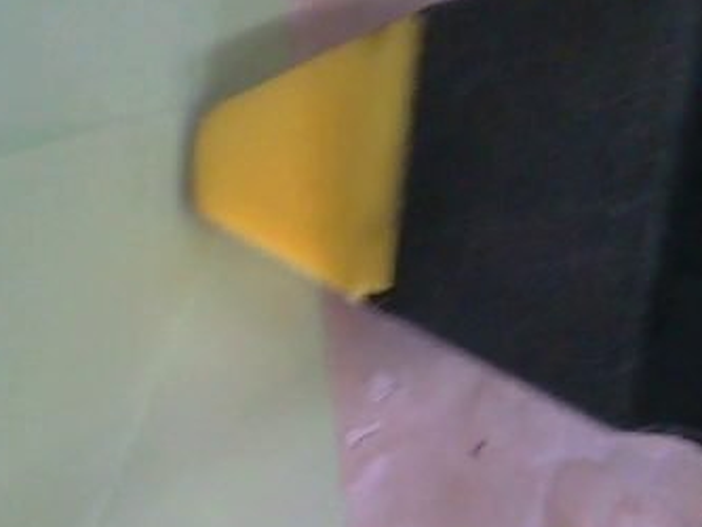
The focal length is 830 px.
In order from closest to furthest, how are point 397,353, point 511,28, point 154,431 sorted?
point 511,28
point 154,431
point 397,353

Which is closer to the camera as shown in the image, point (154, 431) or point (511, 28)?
point (511, 28)

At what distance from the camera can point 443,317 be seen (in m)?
0.10

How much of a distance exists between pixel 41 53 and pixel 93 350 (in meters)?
0.04

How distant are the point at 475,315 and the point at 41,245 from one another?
57mm

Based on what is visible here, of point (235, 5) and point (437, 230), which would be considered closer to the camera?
point (437, 230)

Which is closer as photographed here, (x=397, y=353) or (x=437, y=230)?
(x=437, y=230)

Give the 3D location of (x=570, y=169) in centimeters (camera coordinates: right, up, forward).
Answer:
(2.5, 1.1, 10.2)

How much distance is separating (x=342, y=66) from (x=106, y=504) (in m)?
0.07

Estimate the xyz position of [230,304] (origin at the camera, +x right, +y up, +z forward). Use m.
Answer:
(-0.020, -0.007, 0.136)

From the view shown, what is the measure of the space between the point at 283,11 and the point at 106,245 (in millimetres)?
52

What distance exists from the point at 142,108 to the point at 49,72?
16mm

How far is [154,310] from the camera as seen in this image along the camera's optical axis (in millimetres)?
123

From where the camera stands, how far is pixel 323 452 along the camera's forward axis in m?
0.16

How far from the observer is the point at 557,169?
0.10 m

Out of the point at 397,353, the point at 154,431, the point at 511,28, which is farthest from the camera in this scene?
the point at 397,353

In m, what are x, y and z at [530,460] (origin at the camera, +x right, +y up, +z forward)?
(0.046, -0.051, 0.219)

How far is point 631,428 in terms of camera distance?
0.342ft

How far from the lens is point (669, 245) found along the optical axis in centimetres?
10.4

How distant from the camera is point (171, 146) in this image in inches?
4.91

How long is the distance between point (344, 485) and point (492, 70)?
0.294ft

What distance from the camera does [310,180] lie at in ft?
0.36

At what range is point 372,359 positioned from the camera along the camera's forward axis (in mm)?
165
